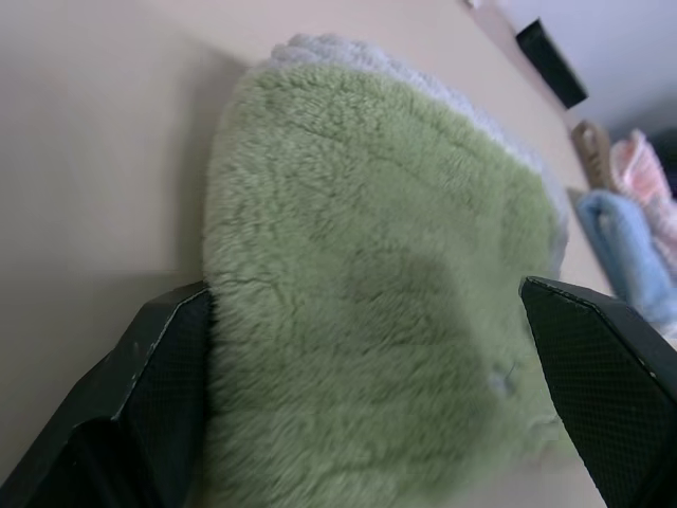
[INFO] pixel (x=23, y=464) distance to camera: 0.053 meters
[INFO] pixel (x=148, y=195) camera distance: 0.090 meters
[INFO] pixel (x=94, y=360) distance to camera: 0.072 meters
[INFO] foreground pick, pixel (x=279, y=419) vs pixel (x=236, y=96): Pixel (x=279, y=419)
